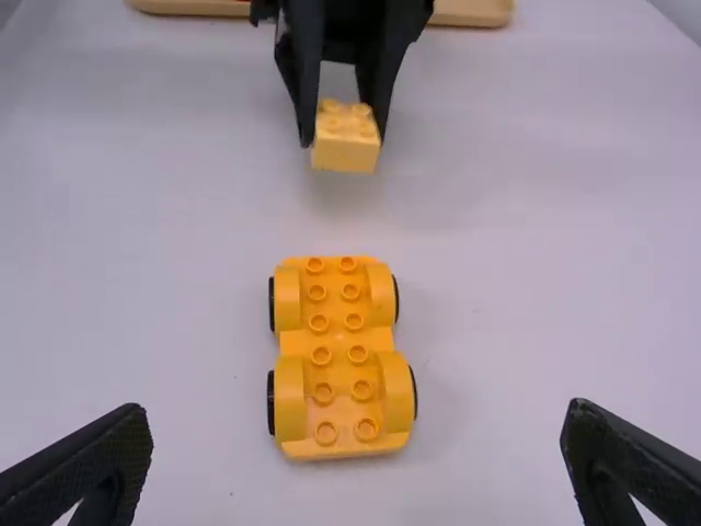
**Question:** Can the hand, opened 2 cm, get around the held block at x=347, y=148? Yes or no?
**Answer:** No

